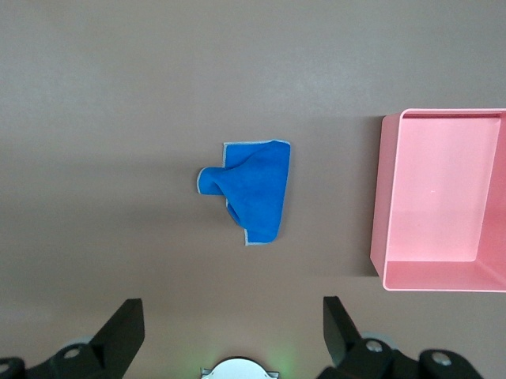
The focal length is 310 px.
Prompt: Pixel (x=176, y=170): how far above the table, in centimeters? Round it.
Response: 0 centimeters

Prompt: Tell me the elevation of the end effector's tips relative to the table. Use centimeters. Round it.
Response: 46 centimeters

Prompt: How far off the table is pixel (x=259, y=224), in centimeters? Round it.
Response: 3 centimeters

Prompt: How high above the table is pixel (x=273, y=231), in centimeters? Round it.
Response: 2 centimeters

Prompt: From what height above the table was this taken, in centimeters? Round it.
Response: 61 centimeters

